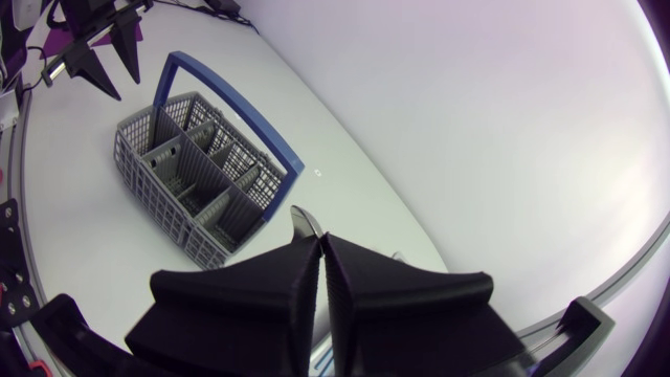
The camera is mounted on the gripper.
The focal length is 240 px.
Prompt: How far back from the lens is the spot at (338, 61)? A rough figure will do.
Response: 75 cm

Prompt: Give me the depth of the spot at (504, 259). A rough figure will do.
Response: 60 cm

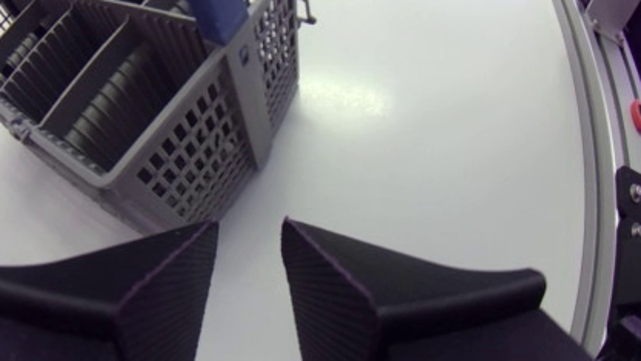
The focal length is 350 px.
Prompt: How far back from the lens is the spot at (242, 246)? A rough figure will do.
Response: 21 cm

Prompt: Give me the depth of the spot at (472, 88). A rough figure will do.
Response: 26 cm

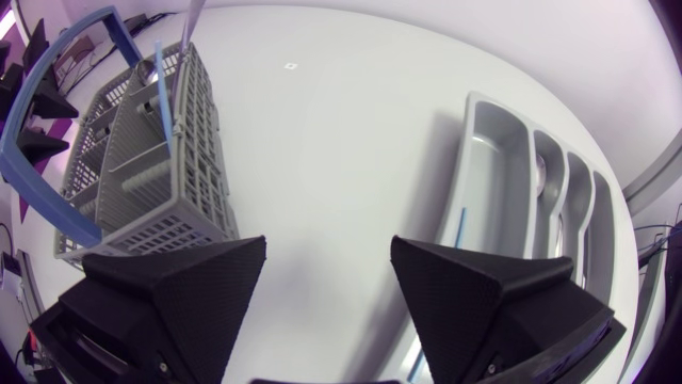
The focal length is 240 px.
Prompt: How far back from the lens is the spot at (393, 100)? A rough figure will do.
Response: 30 cm

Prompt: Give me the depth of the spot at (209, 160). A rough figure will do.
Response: 18 cm

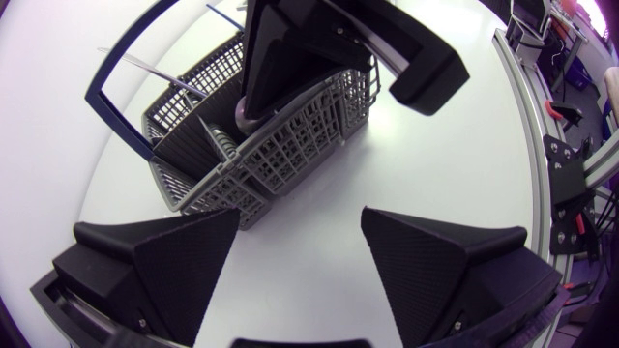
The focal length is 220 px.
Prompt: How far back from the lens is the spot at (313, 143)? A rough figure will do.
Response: 20 cm

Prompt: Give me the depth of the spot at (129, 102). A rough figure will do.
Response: 47 cm

